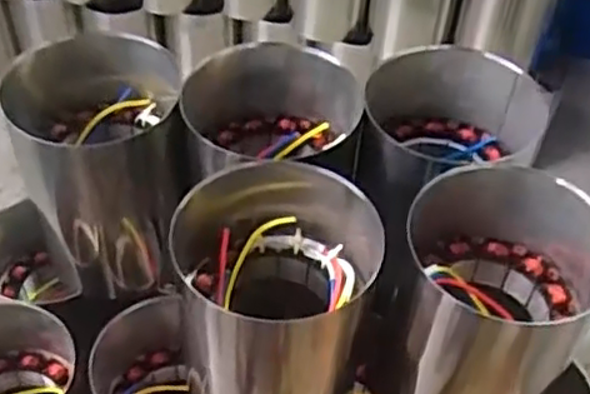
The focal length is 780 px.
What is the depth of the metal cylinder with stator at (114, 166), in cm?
59.6
